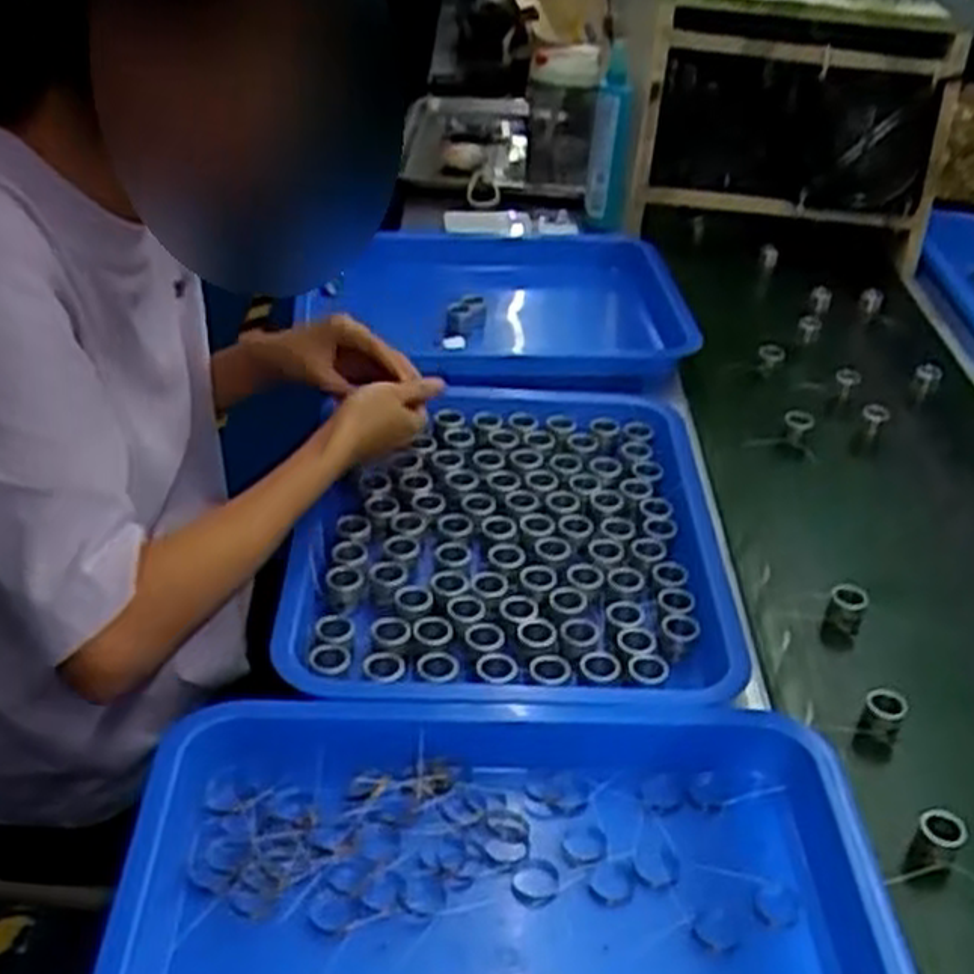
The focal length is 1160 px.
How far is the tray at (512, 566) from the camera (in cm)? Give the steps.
Edge pixels: (268, 641), (751, 648)
True span: about 34.4 cm
Span in pixels = sqrt((751 - 268)^2 + (648 - 641)^2) = 483 px
Distance from the camera = focal length * true span / span in pixels = 1160 * 34.4 / 483 = 82.6 cm
